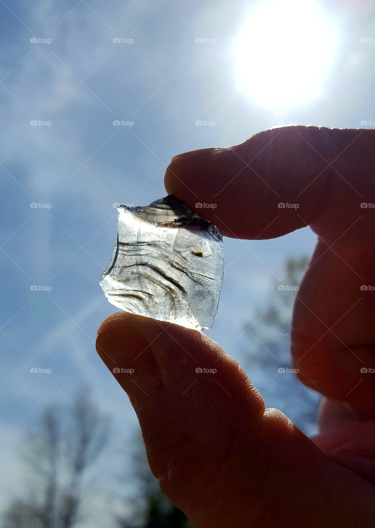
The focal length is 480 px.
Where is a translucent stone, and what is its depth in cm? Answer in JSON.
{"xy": [166, 264], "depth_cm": 8.7}
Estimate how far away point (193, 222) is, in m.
0.084
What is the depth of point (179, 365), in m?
0.068
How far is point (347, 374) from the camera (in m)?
0.091
